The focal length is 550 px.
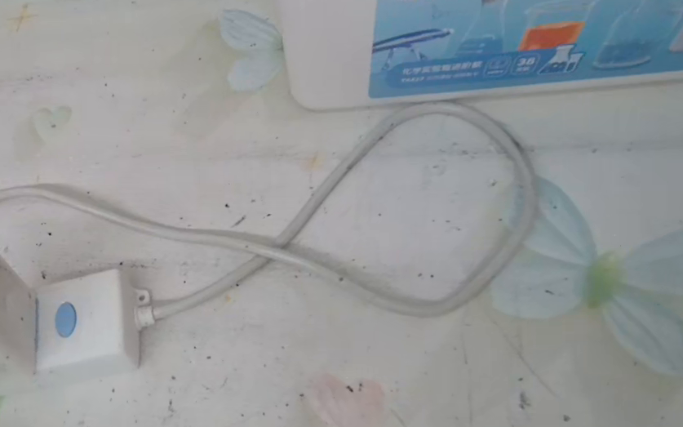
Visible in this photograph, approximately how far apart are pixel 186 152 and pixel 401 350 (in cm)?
18.7

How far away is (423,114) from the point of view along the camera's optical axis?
383 mm

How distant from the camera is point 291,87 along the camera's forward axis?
1.235ft

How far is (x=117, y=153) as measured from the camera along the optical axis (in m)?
0.38

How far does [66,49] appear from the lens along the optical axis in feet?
1.44

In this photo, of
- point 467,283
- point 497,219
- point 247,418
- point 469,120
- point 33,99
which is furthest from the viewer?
point 33,99

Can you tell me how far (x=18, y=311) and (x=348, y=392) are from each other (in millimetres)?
180

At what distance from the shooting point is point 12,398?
28.2cm

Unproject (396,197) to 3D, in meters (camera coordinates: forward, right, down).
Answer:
(0.352, 0.028, -0.007)

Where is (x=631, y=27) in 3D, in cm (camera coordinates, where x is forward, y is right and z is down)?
(35.1, 13.5, -8.4)

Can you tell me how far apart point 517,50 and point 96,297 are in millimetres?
264

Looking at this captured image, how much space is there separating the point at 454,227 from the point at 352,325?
77 mm

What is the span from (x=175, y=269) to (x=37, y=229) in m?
0.11

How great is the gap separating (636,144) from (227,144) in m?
0.23

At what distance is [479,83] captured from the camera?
14.89 inches

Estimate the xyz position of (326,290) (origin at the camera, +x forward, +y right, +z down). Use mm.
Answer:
(322, -10, 41)

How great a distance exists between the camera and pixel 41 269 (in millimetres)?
329

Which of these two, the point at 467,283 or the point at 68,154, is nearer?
the point at 467,283

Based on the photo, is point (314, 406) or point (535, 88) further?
point (535, 88)

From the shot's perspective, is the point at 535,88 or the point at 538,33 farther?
the point at 535,88

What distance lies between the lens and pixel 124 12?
457 millimetres

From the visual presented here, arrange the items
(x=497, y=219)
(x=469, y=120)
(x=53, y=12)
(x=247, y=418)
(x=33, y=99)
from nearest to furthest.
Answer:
1. (x=247, y=418)
2. (x=497, y=219)
3. (x=469, y=120)
4. (x=33, y=99)
5. (x=53, y=12)

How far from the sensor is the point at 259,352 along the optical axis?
0.992 ft
